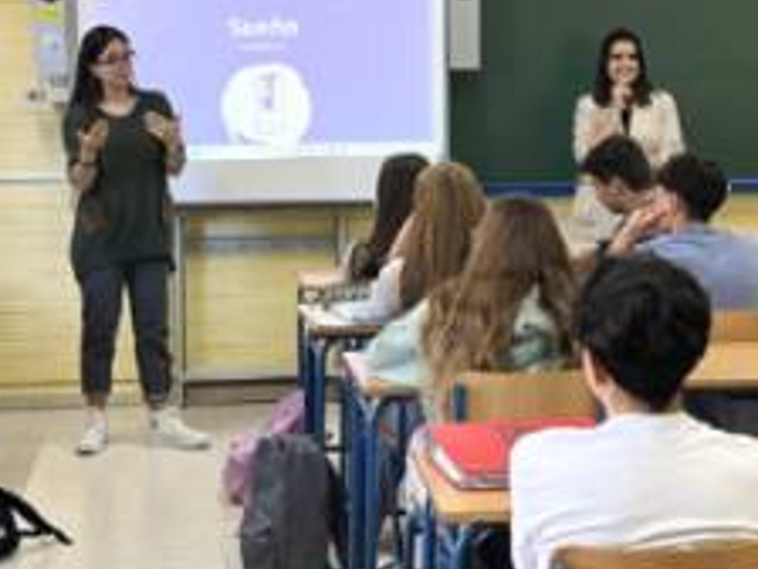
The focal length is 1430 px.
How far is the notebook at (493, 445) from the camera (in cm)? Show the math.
Edge pixels: (429, 427), (592, 425)
Actual size ≈ 29.0 cm
Apparent size = √((592 - 429)² + (427 - 425)²) = 163 px
Distance = focal length × actual size / apparent size = 1430 × 29.0 / 163 = 254.4 cm
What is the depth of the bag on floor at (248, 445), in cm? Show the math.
Edge pixels: (302, 393), (222, 493)
Actual size ≈ 42.8 cm
Apparent size = √((302 - 222)² + (493 - 393)²) = 128 px
Distance = focal length × actual size / apparent size = 1430 × 42.8 / 128 = 478.2 cm
